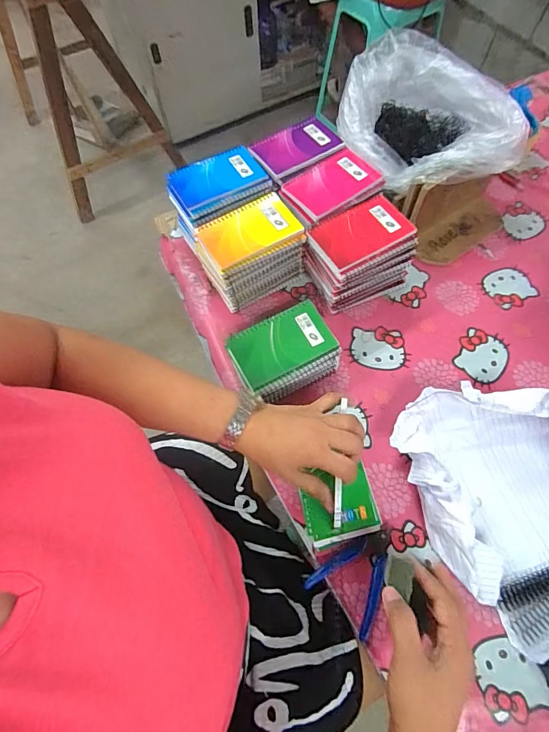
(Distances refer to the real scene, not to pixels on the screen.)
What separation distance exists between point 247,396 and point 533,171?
0.726m

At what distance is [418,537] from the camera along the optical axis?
0.492 m

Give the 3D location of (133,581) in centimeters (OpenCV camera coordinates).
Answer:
(-8.2, 12.6, 24.0)

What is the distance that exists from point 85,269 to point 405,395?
1.404 meters

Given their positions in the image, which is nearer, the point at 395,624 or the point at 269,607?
the point at 395,624

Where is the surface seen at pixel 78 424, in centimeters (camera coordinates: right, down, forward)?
(-13.6, 4.0, 28.1)

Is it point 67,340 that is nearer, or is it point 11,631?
point 11,631

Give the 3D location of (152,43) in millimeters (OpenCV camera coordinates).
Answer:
(-438, -1167, 1409)

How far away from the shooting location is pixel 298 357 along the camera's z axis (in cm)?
52.7

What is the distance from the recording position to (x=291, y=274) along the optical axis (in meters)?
0.633

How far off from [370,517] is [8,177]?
201.3 cm

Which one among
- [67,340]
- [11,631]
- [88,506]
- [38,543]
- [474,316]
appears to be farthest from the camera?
[474,316]

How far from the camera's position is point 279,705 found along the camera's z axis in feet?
1.473

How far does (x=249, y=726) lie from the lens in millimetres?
429

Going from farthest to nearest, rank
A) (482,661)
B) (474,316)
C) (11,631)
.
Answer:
(474,316), (482,661), (11,631)

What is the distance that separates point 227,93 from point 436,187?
1503 millimetres

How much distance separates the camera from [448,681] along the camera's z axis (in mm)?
317

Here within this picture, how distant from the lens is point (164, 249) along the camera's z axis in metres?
0.693

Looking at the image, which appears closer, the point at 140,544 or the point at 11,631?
the point at 11,631

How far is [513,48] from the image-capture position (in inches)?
60.76

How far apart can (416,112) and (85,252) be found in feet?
4.391

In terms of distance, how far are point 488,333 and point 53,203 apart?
5.696 feet

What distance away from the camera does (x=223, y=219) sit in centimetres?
56.7
